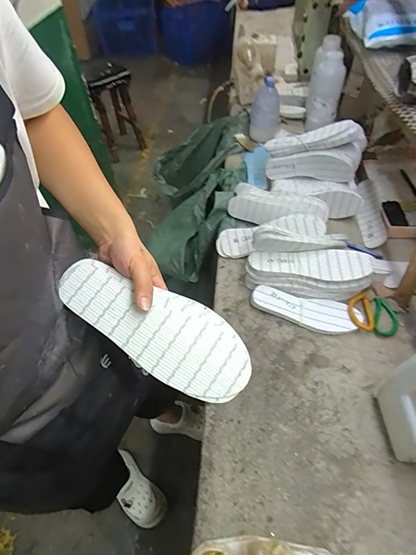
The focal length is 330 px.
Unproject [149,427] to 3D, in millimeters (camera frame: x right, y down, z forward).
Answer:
(-215, 551, 1199)

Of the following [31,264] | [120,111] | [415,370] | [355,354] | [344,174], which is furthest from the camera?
[120,111]

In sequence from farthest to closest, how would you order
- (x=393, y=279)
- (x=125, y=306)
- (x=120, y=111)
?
(x=120, y=111) → (x=393, y=279) → (x=125, y=306)

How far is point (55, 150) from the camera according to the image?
402 mm

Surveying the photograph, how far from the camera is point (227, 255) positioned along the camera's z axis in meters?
0.82

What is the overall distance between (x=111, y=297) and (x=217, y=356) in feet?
0.47

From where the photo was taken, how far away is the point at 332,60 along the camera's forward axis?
3.335 feet

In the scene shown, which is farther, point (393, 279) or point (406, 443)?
point (393, 279)

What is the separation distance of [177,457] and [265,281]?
2.547 ft

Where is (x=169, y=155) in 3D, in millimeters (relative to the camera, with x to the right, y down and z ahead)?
(-159, -500, 1340)

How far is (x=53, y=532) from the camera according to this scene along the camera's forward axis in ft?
3.40

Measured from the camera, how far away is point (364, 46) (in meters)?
0.81

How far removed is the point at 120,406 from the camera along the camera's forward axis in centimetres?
59.5

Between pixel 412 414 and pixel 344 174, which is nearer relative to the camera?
pixel 412 414

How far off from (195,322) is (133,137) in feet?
7.86

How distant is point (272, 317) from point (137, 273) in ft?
1.36

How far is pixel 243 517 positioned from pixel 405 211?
0.83 m

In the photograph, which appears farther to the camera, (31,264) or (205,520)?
(205,520)

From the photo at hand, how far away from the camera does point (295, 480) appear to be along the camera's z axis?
1.727 ft

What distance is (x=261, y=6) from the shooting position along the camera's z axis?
211.2 centimetres

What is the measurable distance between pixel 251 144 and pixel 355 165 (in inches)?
15.83

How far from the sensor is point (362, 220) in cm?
86.0

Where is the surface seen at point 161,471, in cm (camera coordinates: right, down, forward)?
(-16.1, 66.8, 112.0)
